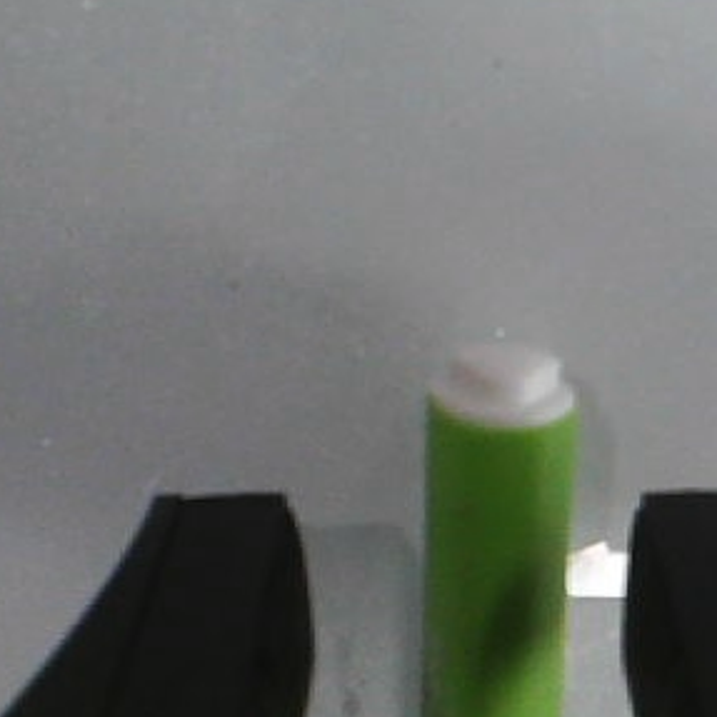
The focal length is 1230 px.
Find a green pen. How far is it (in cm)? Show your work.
Position in the image: (503, 410)
Opposite edges: (424, 600), (562, 602)
Apparent span = sqrt((562 - 424)^2 + (602 - 600)^2) = 138 px
Actual span: about 1.4 cm
Distance from the camera = focal length * actual span / apparent span = 1230 * 1.4 / 138 = 12.5 cm
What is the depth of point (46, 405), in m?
0.140
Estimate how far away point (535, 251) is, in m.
0.136
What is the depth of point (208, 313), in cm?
13.8
